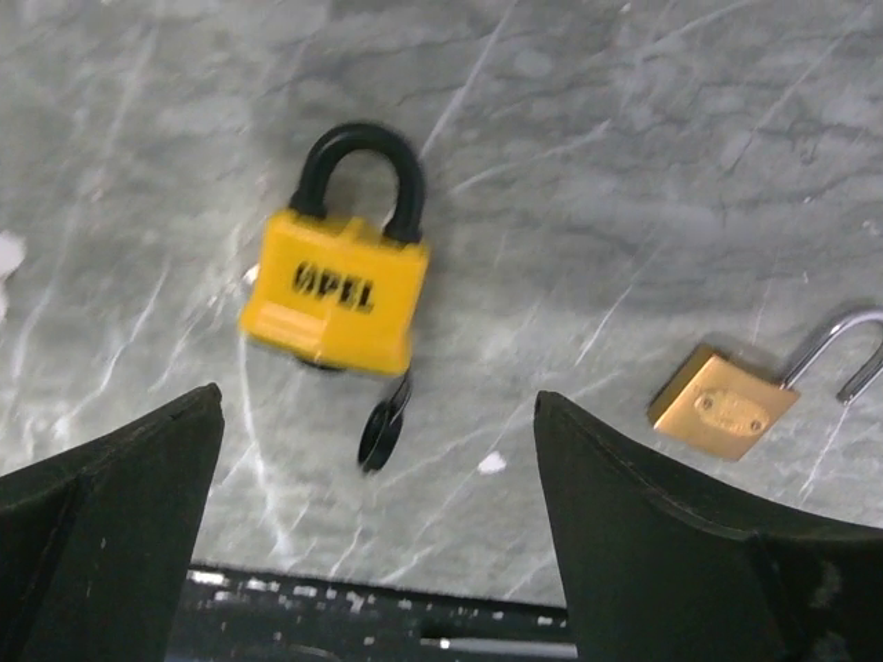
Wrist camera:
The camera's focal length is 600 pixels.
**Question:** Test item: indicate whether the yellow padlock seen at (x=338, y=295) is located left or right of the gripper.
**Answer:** Left.

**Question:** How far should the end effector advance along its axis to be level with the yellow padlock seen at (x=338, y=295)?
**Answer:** Around 2.6 cm.

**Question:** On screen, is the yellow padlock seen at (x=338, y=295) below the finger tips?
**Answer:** No.

